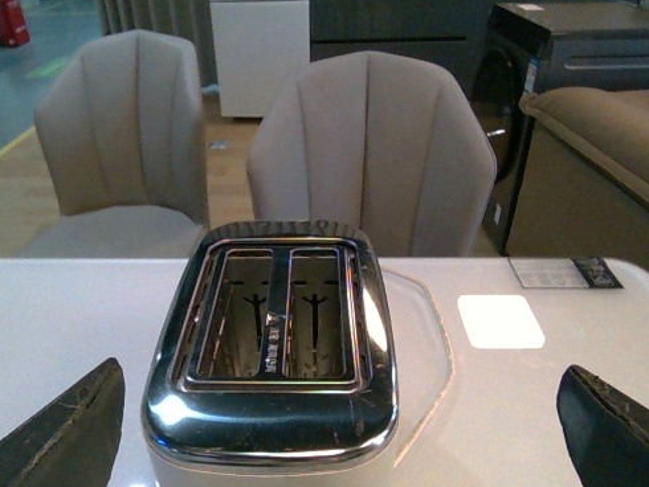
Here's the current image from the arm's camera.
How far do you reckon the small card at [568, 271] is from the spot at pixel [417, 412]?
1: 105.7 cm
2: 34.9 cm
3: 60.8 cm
2
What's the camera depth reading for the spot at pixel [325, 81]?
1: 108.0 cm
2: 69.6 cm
1
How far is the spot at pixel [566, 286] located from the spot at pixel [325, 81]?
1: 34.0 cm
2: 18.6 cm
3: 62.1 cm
3
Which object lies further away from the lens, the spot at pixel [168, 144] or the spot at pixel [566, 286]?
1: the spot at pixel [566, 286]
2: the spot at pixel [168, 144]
2
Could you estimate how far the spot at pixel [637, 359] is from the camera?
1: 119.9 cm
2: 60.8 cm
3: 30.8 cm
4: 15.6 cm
2
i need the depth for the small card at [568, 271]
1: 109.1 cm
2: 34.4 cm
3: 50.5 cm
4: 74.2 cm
4
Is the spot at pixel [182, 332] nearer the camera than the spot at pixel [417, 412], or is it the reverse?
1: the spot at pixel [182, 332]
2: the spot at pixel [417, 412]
1
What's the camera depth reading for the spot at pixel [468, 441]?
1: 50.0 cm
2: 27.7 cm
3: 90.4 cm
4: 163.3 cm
1
